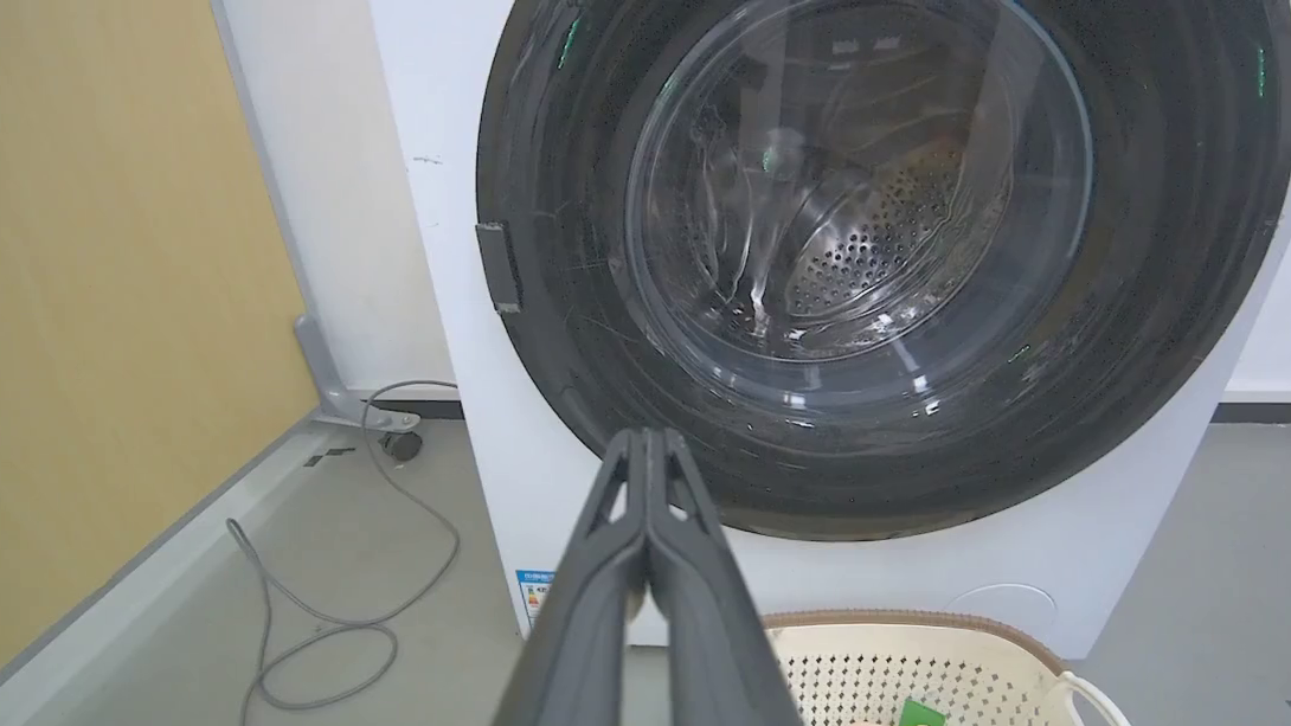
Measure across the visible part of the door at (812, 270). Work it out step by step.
Physical size ≈ 48.5 cm
Opposite edges: (485, 270), (1257, 270)
Size in pixels = 1257 - 485 = 772 px
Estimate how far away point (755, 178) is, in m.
0.429
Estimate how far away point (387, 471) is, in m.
1.028
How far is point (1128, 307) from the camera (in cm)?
36.6
